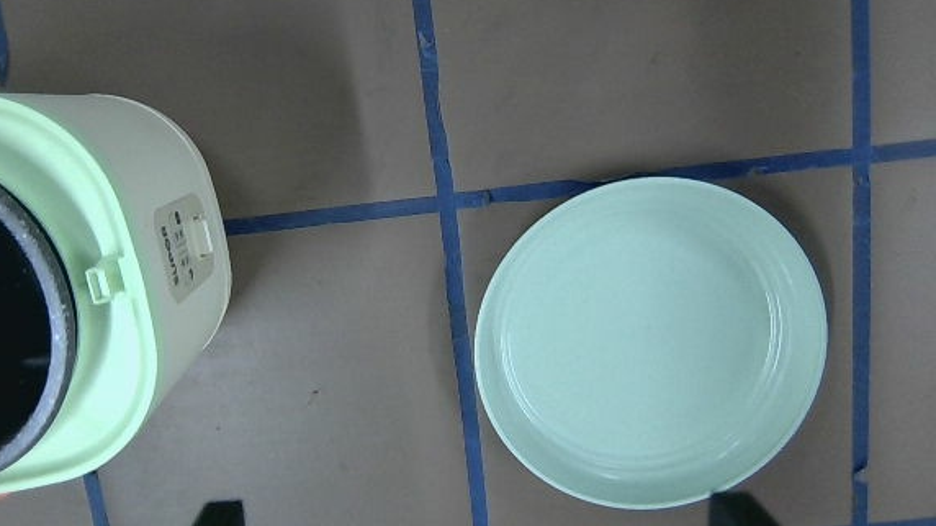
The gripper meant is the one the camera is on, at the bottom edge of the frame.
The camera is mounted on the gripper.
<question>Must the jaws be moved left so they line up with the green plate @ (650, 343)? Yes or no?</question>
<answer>No.</answer>
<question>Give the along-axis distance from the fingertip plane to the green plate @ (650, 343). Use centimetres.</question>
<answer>29.0 centimetres.</answer>
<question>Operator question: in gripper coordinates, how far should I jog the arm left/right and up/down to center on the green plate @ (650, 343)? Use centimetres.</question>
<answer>Right: 12.7 centimetres, down: 3.2 centimetres.</answer>
